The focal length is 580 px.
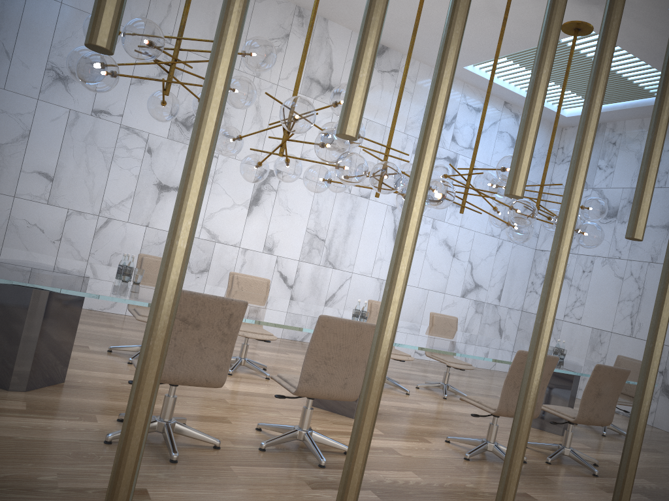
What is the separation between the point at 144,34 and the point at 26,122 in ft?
13.9

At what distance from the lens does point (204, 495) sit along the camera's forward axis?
9.95 feet

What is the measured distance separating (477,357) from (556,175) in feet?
25.0

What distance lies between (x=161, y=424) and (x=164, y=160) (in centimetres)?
512

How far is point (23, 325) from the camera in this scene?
393 cm

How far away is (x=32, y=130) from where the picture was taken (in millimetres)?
7224

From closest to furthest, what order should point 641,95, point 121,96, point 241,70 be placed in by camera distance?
1. point 121,96
2. point 241,70
3. point 641,95

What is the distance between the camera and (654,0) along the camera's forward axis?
255 inches

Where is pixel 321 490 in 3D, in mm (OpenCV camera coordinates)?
(-76, 1433, 3447)

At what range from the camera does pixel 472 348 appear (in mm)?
5575

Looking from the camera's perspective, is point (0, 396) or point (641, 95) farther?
point (641, 95)

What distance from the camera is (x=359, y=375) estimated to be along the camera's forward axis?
13.3 feet

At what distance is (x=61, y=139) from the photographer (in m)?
7.38

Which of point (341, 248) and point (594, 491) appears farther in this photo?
point (341, 248)

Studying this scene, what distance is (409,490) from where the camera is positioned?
3.78 m

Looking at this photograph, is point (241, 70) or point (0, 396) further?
point (241, 70)

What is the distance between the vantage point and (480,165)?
34.9 ft

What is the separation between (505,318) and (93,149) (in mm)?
7926

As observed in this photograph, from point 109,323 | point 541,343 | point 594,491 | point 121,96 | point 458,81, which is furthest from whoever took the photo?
point 458,81

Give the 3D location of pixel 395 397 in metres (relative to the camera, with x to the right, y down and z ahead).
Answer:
(0.70, 1.68, 6.61)

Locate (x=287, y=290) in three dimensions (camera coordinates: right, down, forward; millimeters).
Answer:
(-740, 628, 9050)

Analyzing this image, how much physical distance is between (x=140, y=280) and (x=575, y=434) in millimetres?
5318

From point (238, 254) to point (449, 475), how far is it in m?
5.17
